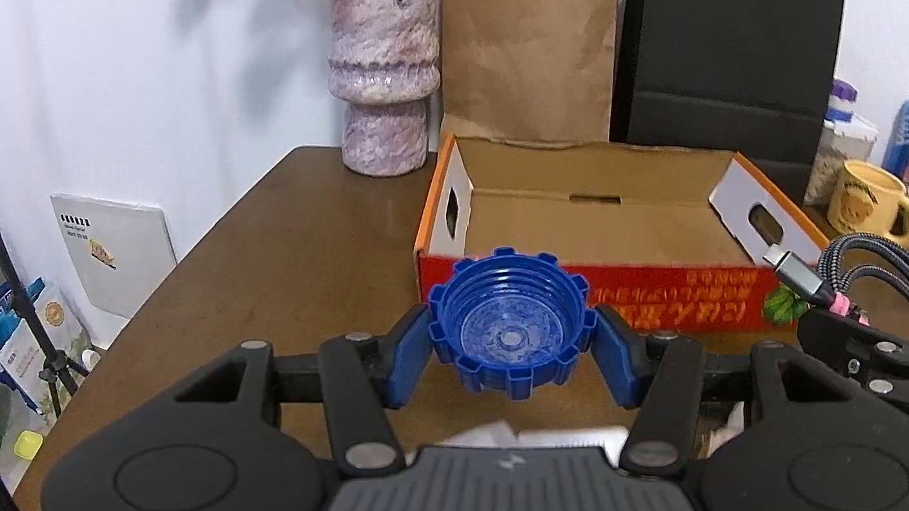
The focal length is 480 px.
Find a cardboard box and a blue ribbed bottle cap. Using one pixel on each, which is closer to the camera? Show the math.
Cardboard box: at (669, 233), depth ~ 48.5 cm
Blue ribbed bottle cap: at (514, 323), depth ~ 15.1 cm
Comparison: 15.1 < 48.5
Closer: blue ribbed bottle cap
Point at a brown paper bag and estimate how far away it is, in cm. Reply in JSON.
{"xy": [529, 26], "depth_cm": 52.7}
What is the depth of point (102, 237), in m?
0.76
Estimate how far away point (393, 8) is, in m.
0.47
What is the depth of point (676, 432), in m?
0.07
